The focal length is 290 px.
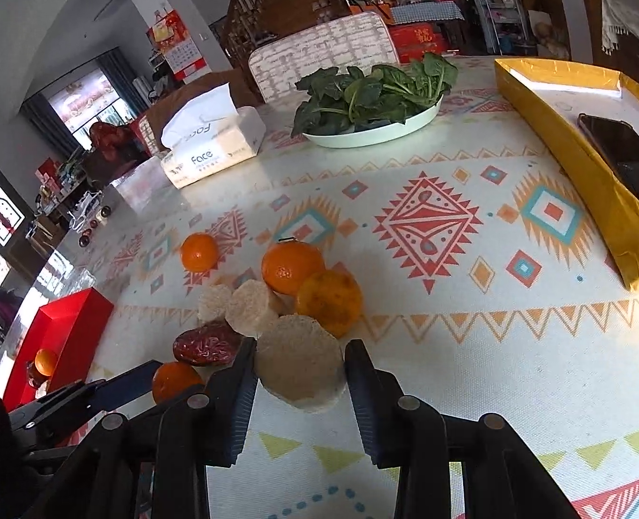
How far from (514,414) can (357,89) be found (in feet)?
0.930

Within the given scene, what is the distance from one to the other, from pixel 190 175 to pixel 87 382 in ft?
0.980

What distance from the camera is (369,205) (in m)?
0.213

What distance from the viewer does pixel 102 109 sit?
14.598 ft

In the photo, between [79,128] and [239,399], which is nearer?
[239,399]

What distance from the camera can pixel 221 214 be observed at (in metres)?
0.290

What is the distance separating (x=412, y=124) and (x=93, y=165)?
3.853 metres

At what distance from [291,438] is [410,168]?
210 mm

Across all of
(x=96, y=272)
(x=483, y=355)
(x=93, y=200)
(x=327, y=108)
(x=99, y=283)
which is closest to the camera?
(x=483, y=355)

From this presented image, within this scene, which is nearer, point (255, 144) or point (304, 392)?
point (304, 392)

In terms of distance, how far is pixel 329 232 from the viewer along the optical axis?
8.24 inches

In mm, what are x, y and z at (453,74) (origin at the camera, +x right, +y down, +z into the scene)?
(135, -183, 226)

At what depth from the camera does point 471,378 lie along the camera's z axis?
110 mm

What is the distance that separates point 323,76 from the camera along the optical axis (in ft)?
1.008

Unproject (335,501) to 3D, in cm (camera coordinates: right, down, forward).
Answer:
(0.9, 10.3, 9.4)

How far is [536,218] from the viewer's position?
148 millimetres

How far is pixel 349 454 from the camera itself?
10.7cm
